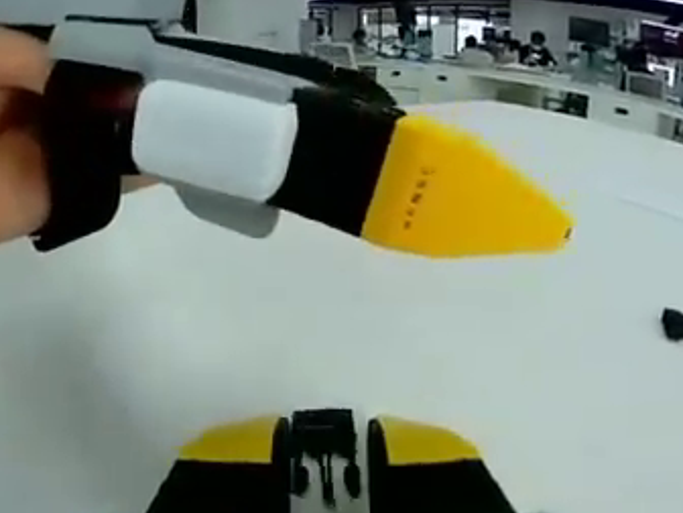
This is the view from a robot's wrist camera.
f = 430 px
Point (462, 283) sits 209 millimeters from the camera.
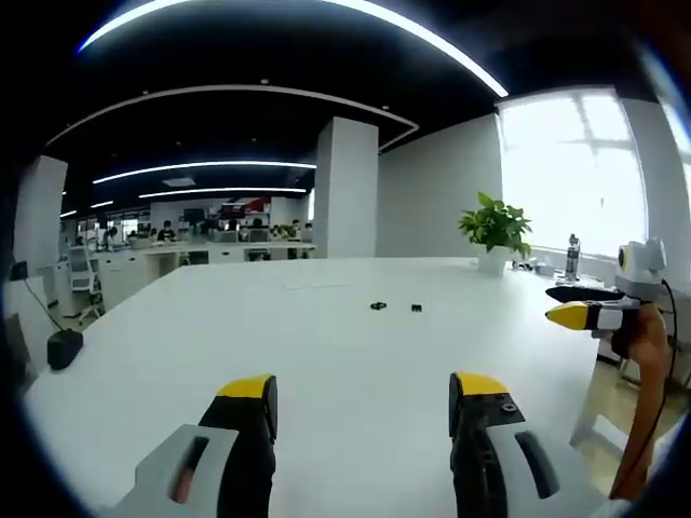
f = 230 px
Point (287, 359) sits 240 millimeters from the camera.
